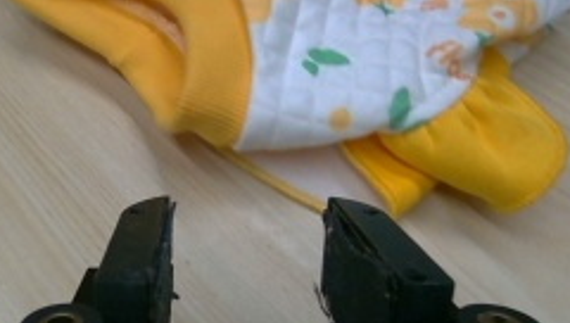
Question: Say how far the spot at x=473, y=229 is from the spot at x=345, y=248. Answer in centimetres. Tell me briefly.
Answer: The spot at x=473, y=229 and the spot at x=345, y=248 are 9.8 cm apart.

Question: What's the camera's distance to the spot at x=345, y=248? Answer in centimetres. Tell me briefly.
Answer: The spot at x=345, y=248 lies at roughly 9.1 cm from the camera.

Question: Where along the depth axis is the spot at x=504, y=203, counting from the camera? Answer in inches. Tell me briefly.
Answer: Seen from the camera, the spot at x=504, y=203 lies at a depth of 6.6 in.

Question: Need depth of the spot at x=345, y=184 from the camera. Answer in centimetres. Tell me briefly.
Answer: The distance between the lens and the spot at x=345, y=184 is 17.8 cm.

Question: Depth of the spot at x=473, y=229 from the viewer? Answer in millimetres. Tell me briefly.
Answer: Along the camera's viewing axis, the spot at x=473, y=229 is 176 mm out.

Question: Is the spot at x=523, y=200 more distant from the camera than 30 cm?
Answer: No

